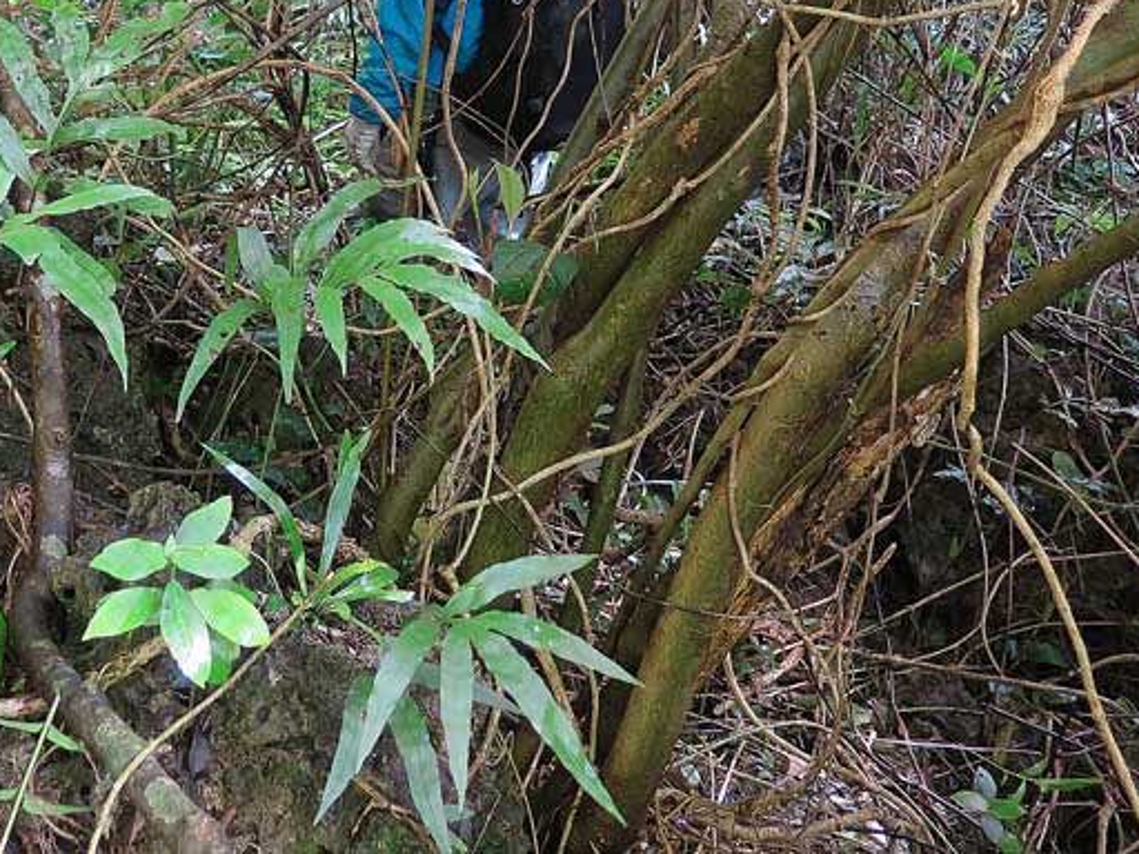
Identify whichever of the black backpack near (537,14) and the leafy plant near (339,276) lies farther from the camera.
The black backpack
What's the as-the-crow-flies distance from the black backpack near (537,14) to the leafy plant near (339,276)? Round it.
132 centimetres
